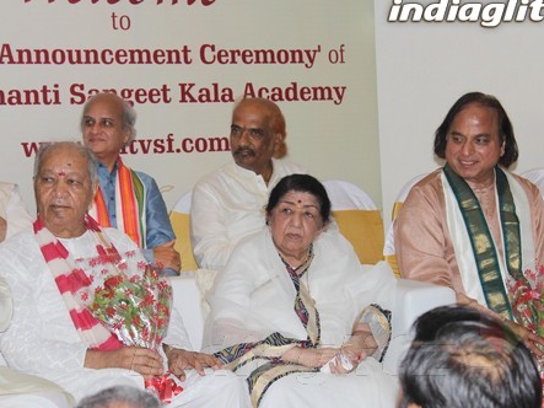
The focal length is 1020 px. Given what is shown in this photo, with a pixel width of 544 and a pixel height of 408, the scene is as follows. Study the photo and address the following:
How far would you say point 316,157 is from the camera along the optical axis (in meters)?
6.39

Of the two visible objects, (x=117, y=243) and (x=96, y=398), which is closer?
(x=96, y=398)

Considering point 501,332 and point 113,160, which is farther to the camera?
point 113,160

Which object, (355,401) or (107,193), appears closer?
(355,401)

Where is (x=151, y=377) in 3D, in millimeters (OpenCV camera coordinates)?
(-463, 668, 3902)

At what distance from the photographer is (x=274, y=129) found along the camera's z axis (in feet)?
18.5

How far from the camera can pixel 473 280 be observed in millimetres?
4806

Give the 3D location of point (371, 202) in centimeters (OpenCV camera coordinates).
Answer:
(58, -1, 595)

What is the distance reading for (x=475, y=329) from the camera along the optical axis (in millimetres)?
2091

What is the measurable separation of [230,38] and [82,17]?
0.90 metres

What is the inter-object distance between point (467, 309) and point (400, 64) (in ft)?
15.5

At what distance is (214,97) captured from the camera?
6183 millimetres

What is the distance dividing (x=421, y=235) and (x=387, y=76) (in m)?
2.14

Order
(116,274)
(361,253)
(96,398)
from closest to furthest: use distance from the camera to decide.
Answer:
(96,398), (116,274), (361,253)

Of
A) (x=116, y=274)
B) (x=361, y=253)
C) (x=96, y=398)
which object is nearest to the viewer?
(x=96, y=398)

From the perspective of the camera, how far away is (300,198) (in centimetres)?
452

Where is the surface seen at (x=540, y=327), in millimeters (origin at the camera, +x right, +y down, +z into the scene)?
(1129, 518, 4265)

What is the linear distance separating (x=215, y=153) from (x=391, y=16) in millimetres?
1555

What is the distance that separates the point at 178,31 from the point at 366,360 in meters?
2.62

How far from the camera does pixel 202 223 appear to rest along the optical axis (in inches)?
204

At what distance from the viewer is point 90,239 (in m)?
4.25

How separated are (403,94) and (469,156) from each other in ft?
6.35

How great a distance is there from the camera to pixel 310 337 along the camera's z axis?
14.4 feet
